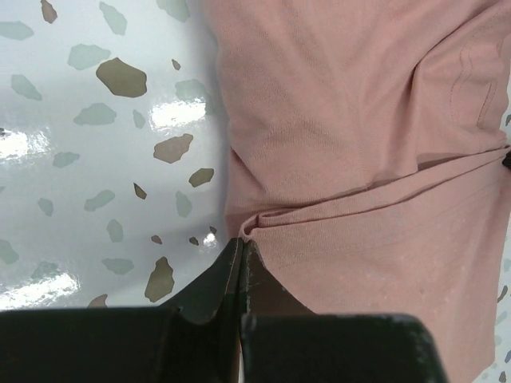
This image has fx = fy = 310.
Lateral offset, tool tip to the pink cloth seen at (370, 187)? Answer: Right: 0.079 m
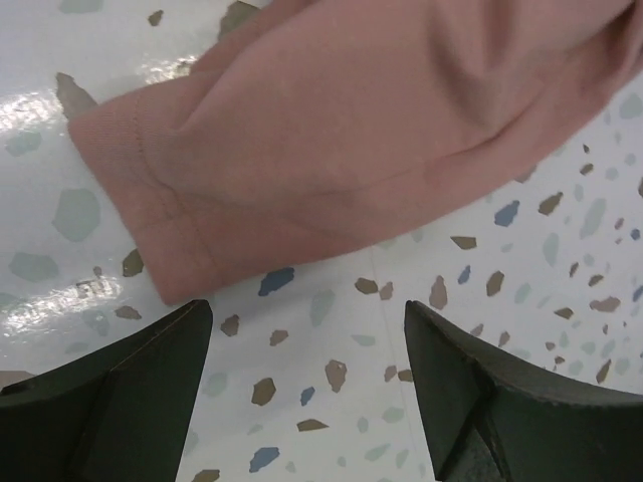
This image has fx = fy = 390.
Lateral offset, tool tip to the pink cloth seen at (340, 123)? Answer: Right: 0.013 m
